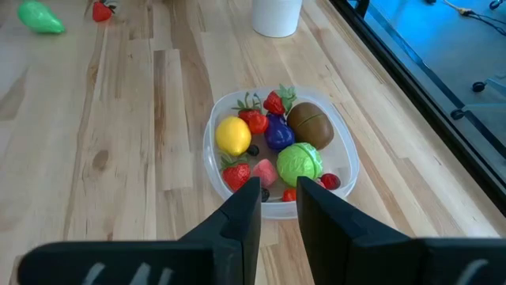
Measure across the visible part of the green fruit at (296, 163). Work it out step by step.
Real size: about 5.2 cm
Endpoints: (277, 171), (320, 155)
Apparent size = sqrt((320 - 277)^2 + (171 - 155)^2) = 46 px
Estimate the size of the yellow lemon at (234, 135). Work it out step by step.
Real size: about 4.4 cm
Endpoints: (217, 127), (249, 143)
Apparent size = sqrt((249 - 217)^2 + (143 - 127)^2) = 36 px
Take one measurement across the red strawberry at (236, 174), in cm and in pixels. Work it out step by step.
Real size: about 3.2 cm
Endpoints: (222, 174), (250, 174)
Apparent size = 250 - 222 = 28 px
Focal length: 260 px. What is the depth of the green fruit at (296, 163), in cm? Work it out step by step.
Distance = focal length * real size / apparent size = 260 * 5.2 / 46 = 29.4 cm
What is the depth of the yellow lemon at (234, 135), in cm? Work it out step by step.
Distance = focal length * real size / apparent size = 260 * 4.4 / 36 = 31.8 cm
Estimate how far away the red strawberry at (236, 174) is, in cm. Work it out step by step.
Distance = focal length * real size / apparent size = 260 * 3.2 / 28 = 29.7 cm
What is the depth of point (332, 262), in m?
0.067
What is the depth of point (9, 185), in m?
0.289
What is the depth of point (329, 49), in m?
0.503
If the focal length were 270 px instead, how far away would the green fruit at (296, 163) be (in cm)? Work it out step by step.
Distance = focal length * real size / apparent size = 270 * 5.2 / 46 = 30.5 cm
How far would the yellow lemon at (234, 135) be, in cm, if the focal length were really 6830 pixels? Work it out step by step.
Distance = focal length * real size / apparent size = 6830 * 4.4 / 36 = 834.8 cm
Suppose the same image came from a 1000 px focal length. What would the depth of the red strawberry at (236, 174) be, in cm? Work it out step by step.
Distance = focal length * real size / apparent size = 1000 * 3.2 / 28 = 114.3 cm
